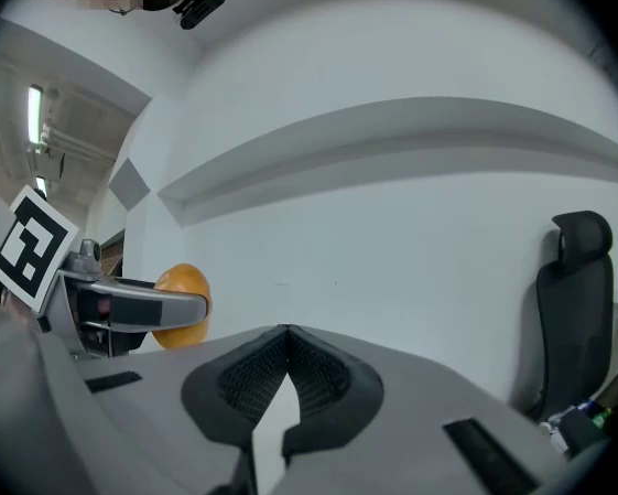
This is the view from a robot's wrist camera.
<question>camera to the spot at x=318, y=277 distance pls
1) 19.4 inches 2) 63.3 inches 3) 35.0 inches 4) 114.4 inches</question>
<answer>1</answer>
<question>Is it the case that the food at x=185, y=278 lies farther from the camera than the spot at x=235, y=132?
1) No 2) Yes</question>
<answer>1</answer>
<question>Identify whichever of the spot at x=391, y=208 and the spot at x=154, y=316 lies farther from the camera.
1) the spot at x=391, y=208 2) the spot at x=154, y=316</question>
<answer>1</answer>
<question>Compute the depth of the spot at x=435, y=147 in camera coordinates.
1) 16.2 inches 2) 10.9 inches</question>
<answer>1</answer>
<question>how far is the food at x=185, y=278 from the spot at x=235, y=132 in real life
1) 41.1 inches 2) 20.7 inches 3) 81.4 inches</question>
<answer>2</answer>
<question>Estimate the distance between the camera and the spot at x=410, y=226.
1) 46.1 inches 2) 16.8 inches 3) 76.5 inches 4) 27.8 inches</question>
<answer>2</answer>
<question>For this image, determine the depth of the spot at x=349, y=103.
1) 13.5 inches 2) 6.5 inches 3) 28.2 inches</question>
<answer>1</answer>
